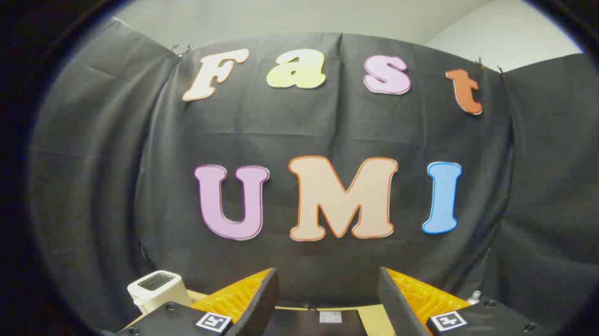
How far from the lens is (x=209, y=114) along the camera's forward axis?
0.717 meters

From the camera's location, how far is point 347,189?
2.034 feet

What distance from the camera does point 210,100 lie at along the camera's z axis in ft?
2.396

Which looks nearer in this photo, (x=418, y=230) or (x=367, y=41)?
(x=418, y=230)

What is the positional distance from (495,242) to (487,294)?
33.3 centimetres

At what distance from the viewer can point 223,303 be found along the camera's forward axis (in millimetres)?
80

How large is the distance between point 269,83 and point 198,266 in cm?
82.8

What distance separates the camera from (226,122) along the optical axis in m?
0.701

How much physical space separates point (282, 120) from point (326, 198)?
33.0 cm

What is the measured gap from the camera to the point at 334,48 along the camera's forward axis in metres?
0.717

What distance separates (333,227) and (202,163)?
0.516 meters

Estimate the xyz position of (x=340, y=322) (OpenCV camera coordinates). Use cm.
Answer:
(7.0, 38.0, 31.7)

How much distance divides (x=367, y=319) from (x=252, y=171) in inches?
27.48

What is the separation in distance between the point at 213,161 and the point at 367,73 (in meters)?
0.670

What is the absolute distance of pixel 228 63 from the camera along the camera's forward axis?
76.1 centimetres

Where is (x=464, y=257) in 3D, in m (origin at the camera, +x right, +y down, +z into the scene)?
(0.671, 0.414, 0.568)

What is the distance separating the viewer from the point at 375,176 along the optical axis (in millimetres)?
619

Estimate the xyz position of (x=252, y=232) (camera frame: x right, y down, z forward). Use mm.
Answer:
(-158, 232, 628)

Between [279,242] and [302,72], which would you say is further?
[302,72]

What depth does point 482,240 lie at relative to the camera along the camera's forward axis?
1.892ft
